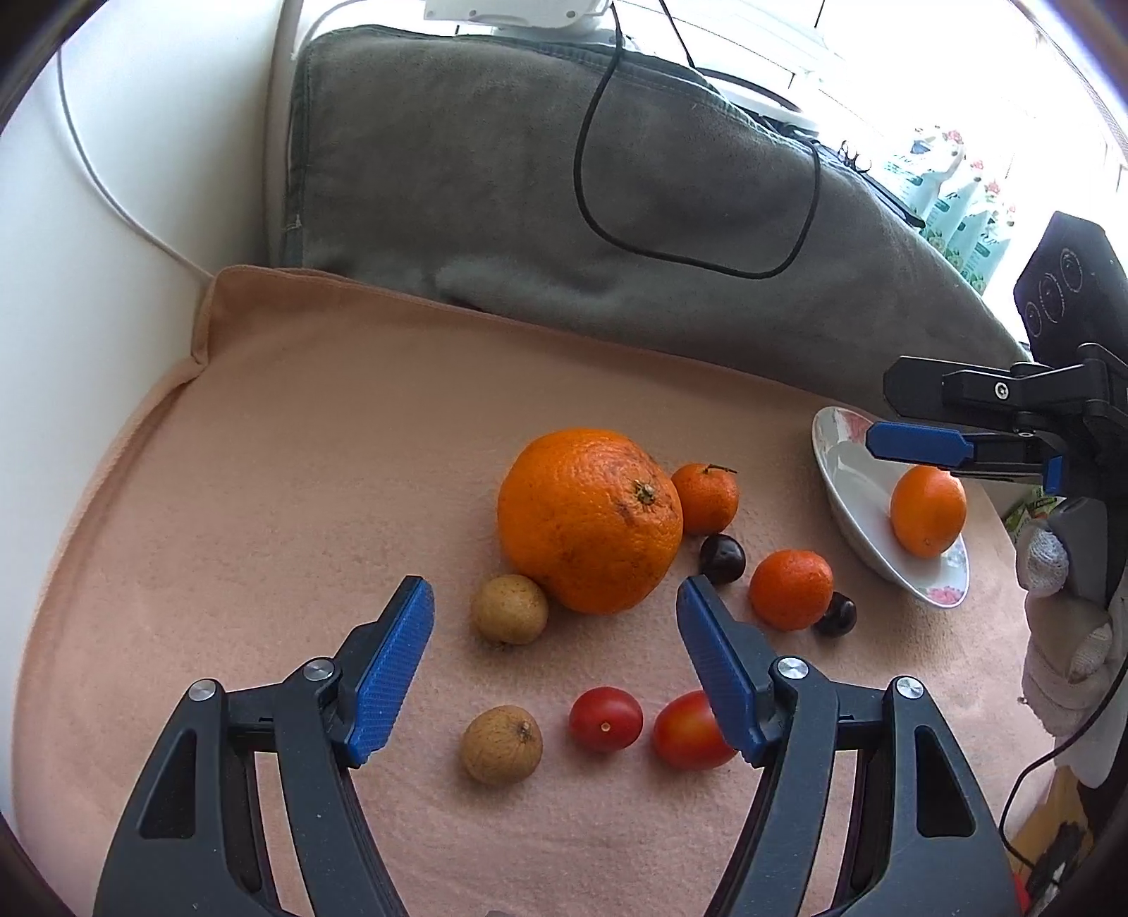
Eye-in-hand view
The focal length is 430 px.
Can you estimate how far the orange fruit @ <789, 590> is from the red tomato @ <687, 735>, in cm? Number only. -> 8.0
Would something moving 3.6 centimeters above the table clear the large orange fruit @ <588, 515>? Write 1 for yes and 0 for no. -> 0
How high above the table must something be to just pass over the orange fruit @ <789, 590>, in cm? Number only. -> 3.4
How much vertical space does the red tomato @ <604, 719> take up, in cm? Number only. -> 1.7
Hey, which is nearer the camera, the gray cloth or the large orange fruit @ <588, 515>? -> large orange fruit
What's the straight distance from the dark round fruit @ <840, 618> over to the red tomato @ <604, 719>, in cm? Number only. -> 13.5
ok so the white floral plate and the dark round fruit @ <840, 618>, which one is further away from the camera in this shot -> white floral plate
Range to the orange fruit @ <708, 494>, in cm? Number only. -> 19.0
